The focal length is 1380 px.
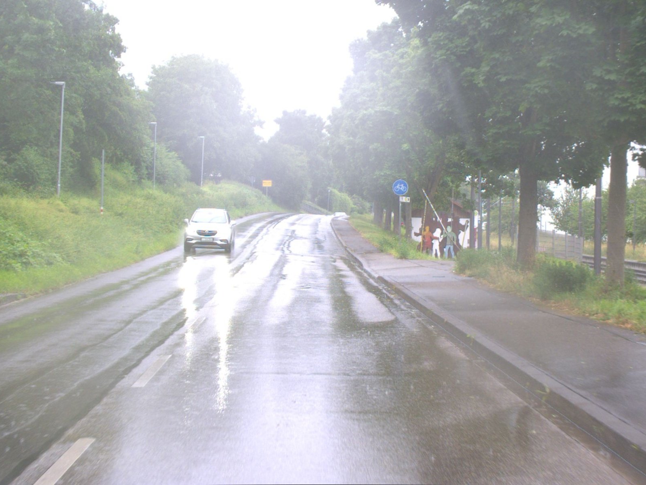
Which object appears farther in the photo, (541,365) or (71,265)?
(71,265)

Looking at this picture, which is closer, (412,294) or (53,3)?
(412,294)

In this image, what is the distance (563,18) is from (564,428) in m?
11.0

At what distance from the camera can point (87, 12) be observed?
184 feet

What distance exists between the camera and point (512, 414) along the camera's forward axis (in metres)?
11.3

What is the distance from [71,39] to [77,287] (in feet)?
88.4

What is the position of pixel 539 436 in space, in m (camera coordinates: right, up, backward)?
(1.55, -1.38, -9.93)

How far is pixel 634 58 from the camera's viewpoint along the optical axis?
66.9 ft

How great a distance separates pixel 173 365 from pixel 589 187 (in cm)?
1911

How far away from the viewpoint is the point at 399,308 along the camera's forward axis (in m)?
24.2

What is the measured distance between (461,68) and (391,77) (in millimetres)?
39387

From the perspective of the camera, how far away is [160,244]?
161ft

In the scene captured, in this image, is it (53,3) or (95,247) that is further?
(53,3)

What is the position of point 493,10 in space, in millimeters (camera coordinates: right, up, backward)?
(2673, 3596, -21621)

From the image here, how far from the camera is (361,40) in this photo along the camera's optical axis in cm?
7879

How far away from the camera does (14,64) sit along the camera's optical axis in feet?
171

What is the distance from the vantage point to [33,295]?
2493 cm

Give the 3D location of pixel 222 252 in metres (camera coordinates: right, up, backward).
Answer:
(-3.86, -0.40, -53.01)

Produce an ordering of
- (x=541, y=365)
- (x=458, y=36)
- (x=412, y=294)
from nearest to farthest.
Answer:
(x=541, y=365) → (x=412, y=294) → (x=458, y=36)

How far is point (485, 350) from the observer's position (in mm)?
16458

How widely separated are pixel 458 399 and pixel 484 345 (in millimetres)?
4828

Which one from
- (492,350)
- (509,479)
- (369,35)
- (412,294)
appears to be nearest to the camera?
(509,479)

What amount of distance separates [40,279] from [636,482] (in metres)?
19.8
